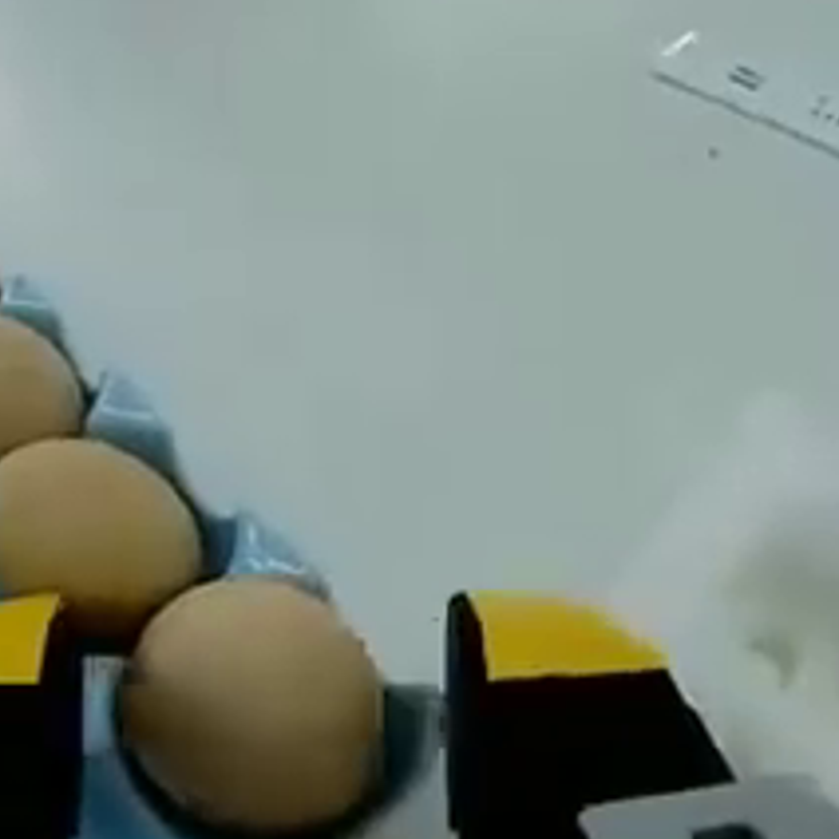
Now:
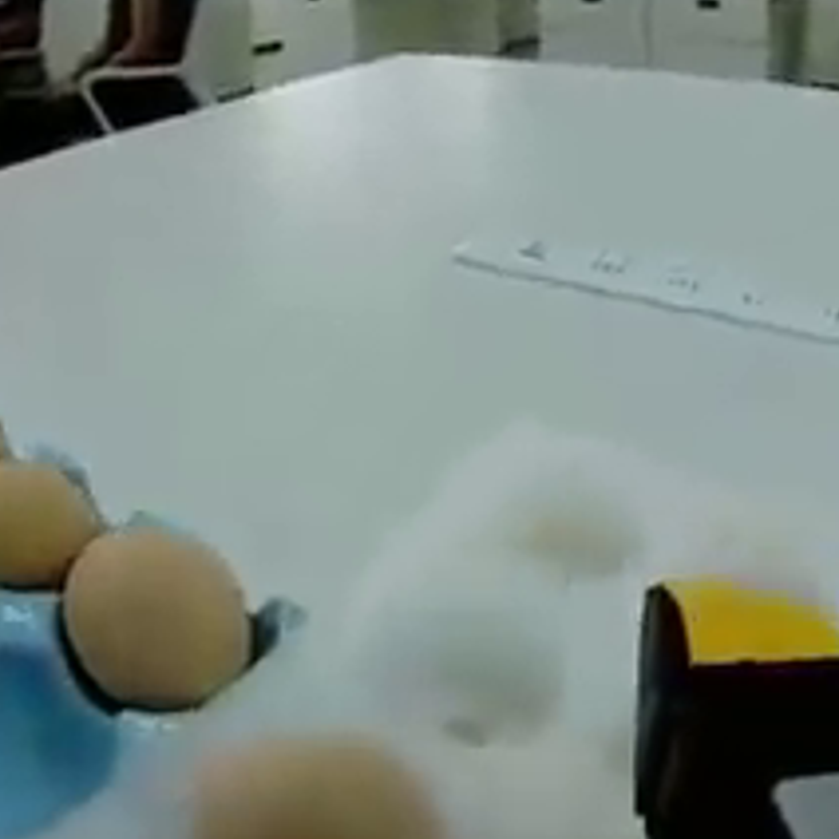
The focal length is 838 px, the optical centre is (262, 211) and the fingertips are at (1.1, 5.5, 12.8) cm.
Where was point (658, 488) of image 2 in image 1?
out of view
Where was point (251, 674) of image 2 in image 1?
[386, 815]
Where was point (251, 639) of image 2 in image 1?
[384, 739]
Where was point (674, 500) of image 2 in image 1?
out of view
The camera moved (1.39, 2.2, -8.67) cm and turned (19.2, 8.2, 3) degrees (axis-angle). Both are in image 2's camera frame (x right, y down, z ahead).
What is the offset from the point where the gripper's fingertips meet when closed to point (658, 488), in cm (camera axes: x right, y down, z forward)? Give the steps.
Match in image 1: out of view, so can't triangulate
Estimated depth ~ 19.8 cm
Right of the camera ~ 10.6 cm
Down from the camera ~ 7.5 cm
Offset = (right, down, depth) - fingertips = (10.6, 7.5, 19.8) - (1.1, 5.5, 12.8) = (9.5, 2.0, 7.0) cm
Between the fingers? no
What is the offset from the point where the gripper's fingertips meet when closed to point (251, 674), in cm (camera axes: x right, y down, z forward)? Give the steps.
Match in image 1: (386, 815)
Lens distortion: too large to triangulate
Estimated depth ~ 15.3 cm
Right of the camera ~ -0.2 cm
Down from the camera ~ 9.5 cm
Offset = (right, down, depth) - fingertips = (-0.2, 9.5, 15.3) - (1.1, 5.5, 12.8) = (-1.3, 4.0, 2.5) cm
Between the fingers? no
